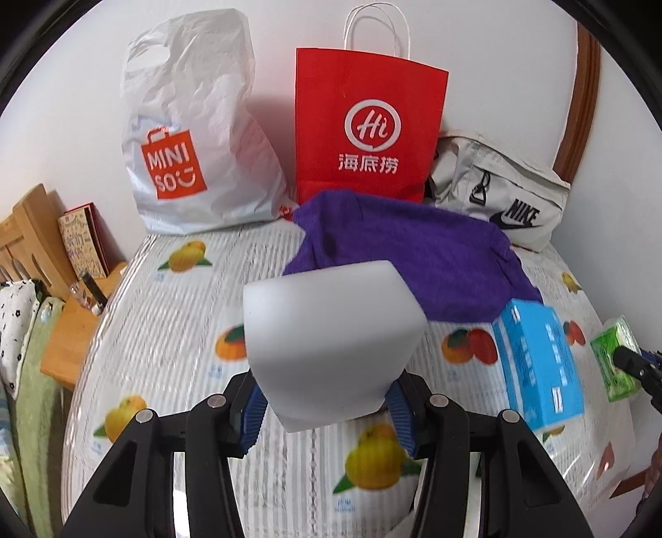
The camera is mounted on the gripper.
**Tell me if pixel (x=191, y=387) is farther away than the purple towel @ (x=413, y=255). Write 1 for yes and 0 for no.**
0

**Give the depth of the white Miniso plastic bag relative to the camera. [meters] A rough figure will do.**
0.23 m

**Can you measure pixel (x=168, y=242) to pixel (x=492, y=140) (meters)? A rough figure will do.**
0.57 m

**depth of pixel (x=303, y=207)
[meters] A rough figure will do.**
0.36 m

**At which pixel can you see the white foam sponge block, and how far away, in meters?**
(x=332, y=339), 0.07 m

